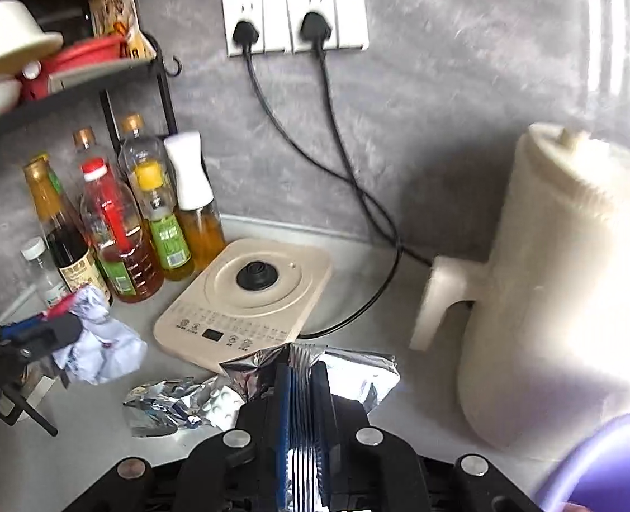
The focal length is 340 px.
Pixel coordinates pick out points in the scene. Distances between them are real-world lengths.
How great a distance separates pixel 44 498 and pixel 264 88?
547mm

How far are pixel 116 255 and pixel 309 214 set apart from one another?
27.7 centimetres

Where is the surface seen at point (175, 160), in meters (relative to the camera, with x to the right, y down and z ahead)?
(-0.180, -0.128, 0.411)

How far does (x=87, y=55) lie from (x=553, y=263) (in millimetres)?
481

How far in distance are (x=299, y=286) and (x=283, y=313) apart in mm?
50

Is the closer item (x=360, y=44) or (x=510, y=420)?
(x=510, y=420)

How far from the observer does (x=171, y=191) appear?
44.3 cm

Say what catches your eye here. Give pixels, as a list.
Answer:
- foil bag (353,375)

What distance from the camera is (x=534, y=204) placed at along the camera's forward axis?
180 mm

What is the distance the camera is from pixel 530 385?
20.0 centimetres

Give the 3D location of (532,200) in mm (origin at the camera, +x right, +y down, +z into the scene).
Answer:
(137, -37, 184)

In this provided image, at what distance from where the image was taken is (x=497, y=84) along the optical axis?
0.951ft

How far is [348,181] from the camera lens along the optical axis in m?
0.426

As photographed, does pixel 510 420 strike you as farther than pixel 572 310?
Yes

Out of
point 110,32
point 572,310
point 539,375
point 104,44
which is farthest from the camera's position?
point 110,32

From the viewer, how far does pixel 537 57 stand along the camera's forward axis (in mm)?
252

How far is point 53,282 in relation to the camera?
405 mm

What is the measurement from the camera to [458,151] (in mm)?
351
